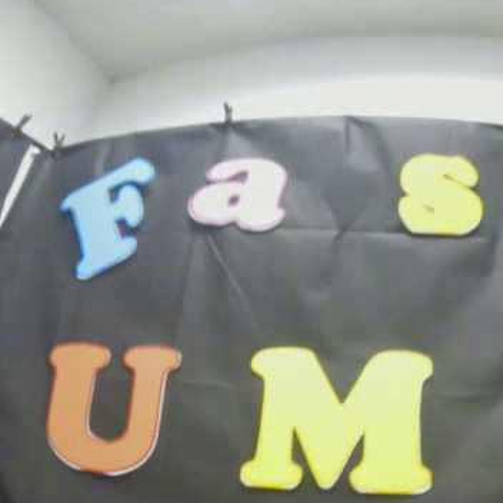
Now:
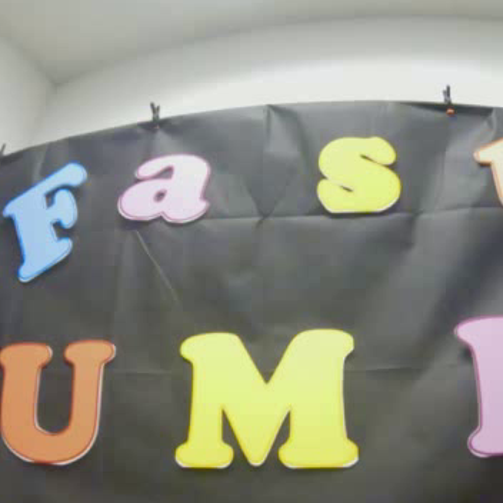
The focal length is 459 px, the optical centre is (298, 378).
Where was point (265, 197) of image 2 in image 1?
[344, 211]
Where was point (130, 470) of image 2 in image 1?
[189, 485]
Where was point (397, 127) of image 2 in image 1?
[478, 148]
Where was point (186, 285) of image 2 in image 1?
[259, 295]
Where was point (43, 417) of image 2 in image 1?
[96, 424]
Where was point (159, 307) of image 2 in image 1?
[229, 317]
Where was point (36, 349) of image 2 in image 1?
[93, 351]
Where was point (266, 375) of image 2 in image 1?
[341, 395]
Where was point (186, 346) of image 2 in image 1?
[257, 360]
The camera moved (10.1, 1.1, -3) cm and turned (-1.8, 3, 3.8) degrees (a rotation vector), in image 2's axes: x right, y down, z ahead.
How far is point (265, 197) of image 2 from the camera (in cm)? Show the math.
Same point in image 1: (344, 211)
Lens distortion: too large to triangulate
Estimated depth ≈ 97.9 cm
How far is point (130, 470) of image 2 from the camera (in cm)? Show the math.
Same point in image 1: (189, 485)
Lens distortion: too large to triangulate
Estimated depth ≈ 86.0 cm
